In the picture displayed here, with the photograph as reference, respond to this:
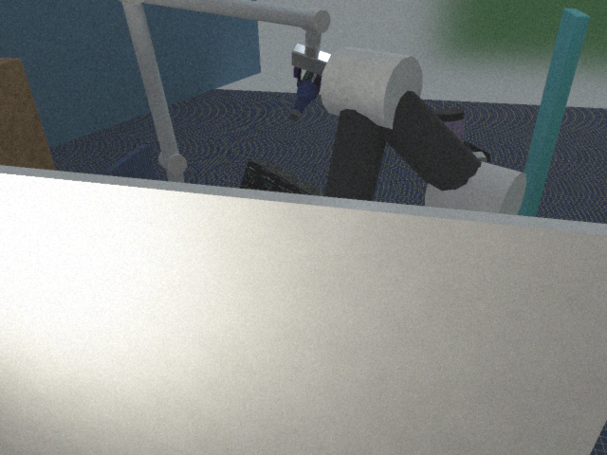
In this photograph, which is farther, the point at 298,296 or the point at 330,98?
the point at 330,98

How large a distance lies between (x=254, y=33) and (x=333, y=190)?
6008 millimetres

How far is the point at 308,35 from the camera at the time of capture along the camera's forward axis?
1.207 m

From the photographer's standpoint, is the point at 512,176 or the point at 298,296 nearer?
the point at 298,296

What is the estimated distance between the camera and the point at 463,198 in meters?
0.718

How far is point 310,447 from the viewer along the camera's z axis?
0.665m

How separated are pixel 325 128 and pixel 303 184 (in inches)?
143.28

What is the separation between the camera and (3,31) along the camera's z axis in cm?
368.2

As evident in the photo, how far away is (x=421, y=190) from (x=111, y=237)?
307.5cm

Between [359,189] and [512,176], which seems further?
[359,189]

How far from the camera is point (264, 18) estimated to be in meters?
1.123

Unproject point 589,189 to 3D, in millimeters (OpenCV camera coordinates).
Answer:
(2039, -274, 3380)

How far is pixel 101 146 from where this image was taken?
167.99 inches

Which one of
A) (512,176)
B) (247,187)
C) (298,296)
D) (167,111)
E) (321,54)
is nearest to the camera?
(298,296)

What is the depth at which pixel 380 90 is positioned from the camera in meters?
0.673

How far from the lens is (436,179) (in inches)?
28.78

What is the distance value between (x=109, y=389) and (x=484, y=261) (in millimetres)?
571

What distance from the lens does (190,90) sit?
216.56 inches

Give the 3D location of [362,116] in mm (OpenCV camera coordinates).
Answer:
(90, -169, 717)

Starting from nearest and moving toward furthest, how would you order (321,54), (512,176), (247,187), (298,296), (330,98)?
(298,296) < (512,176) < (330,98) < (247,187) < (321,54)

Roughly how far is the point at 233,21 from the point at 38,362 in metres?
5.794

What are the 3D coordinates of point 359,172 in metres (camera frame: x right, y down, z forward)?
(0.089, -0.087, 0.744)

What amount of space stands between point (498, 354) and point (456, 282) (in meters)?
0.101
